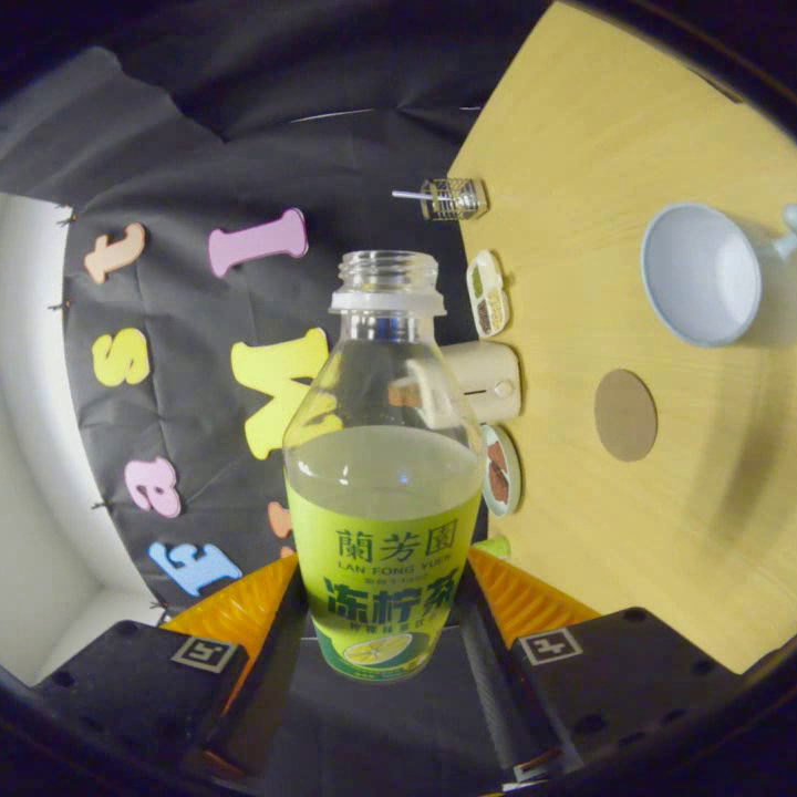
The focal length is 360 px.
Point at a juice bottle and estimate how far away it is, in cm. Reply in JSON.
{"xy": [383, 444], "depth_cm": 8.3}
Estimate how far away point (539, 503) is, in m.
0.597
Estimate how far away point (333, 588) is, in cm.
9.0
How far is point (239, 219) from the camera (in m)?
0.787
